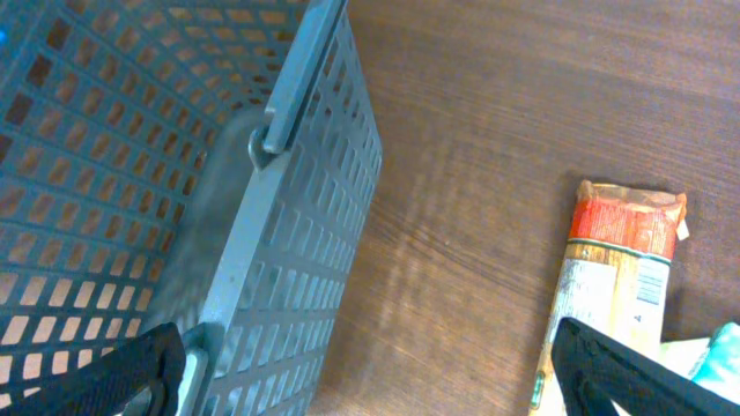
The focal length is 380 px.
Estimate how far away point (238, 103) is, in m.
0.474
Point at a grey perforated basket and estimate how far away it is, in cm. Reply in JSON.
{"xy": [191, 142], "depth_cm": 44.4}
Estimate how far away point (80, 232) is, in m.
0.348
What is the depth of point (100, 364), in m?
0.069
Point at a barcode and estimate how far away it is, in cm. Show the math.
Position in the image: (651, 269)
Edge pixels: (645, 301), (655, 261)
Size in pixels = sqrt((655 - 645)**2 + (301 - 261)**2) = 41 px
Real size ~ 3.7 cm
Depth = focal length * real size / size in pixels = 380 * 3.7 / 41 = 34.3 cm
